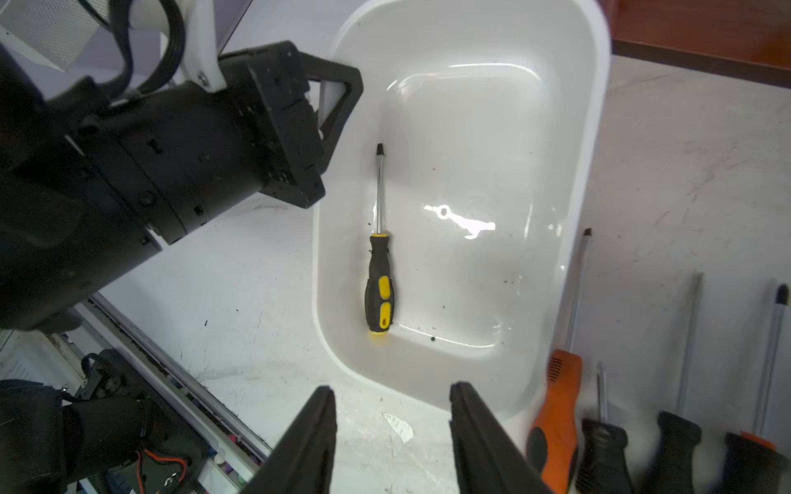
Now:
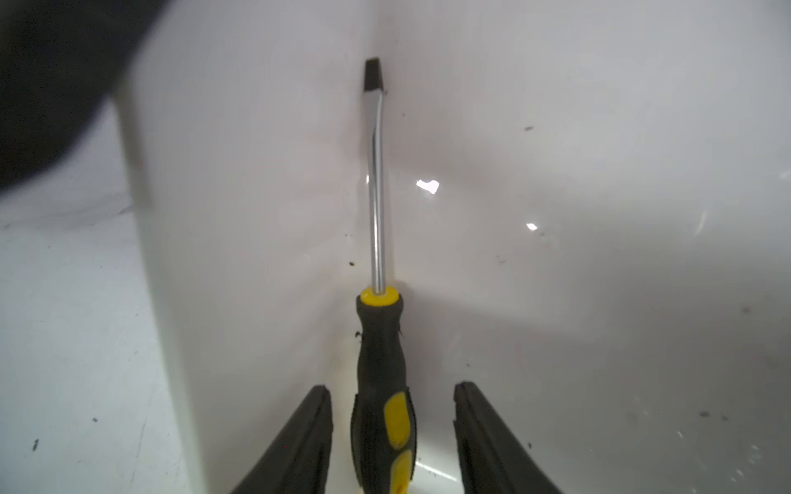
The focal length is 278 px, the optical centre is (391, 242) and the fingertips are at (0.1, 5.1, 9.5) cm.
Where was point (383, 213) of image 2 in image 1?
[382, 200]
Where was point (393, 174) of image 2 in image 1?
[387, 185]
